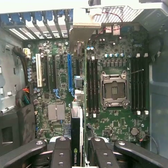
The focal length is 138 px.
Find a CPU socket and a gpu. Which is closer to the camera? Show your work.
CPU socket: pixel (113, 89), depth ≈ 36.5 cm
Gpu: pixel (76, 140), depth ≈ 12.0 cm
Comparison: 12.0 < 36.5
Closer: gpu
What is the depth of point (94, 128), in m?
0.376
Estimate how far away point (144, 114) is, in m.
0.369
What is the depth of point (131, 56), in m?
0.358
